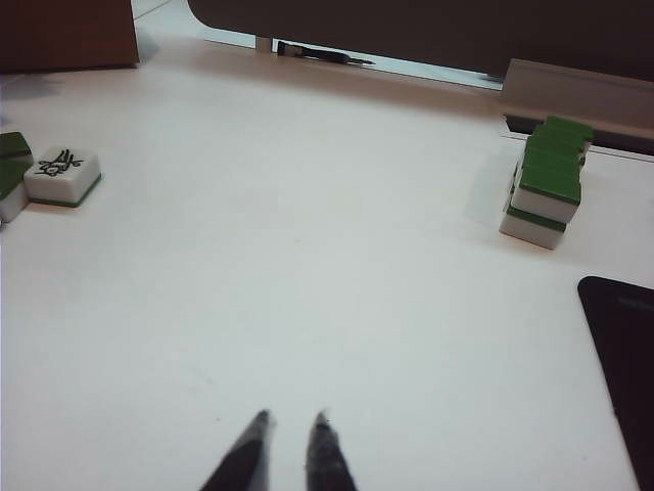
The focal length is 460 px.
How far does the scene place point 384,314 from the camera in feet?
0.93

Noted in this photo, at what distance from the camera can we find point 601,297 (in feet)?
1.04

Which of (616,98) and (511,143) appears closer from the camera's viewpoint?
(511,143)

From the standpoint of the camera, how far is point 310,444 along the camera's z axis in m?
0.21

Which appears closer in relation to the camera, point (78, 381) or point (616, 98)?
point (78, 381)

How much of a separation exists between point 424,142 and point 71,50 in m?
0.39

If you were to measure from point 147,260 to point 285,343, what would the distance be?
4.25 inches

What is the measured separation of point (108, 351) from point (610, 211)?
41.6 centimetres

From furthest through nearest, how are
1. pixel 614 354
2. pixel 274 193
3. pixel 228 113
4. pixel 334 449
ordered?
pixel 228 113, pixel 274 193, pixel 614 354, pixel 334 449

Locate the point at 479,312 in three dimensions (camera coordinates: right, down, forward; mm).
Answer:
(92, 42, 296)

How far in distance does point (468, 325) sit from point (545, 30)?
46.8cm

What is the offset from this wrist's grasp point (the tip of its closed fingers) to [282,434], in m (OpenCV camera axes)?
(-0.015, 0.049, 0.120)

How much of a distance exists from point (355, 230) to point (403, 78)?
369 millimetres

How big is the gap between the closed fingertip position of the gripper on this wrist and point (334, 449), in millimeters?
128

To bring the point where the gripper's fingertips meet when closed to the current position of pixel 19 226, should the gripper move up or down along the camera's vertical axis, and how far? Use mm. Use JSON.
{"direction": "up", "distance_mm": 51}

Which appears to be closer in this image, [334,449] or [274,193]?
[334,449]

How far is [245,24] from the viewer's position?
62.2 cm

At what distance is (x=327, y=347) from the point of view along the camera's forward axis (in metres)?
0.26

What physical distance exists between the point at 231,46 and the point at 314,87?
165mm

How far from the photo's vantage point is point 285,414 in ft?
0.73

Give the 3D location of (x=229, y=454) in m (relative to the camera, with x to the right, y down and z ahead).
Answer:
(-0.044, 0.086, 0.193)

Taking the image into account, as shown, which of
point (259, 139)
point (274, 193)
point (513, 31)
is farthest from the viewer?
point (513, 31)

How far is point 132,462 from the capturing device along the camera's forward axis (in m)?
0.20

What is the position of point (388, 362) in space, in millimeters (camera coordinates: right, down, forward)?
(29, 64, 255)

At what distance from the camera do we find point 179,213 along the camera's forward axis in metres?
0.34

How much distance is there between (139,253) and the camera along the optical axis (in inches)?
11.74

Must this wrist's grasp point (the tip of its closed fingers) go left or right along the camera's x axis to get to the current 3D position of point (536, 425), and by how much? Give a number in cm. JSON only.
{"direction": "right", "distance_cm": 11.1}
